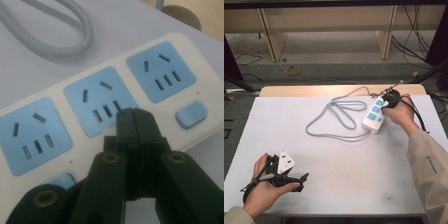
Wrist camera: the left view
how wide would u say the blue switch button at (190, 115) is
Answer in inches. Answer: 0.5 inches
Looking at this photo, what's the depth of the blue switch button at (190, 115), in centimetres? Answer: Close to 11.7 centimetres.
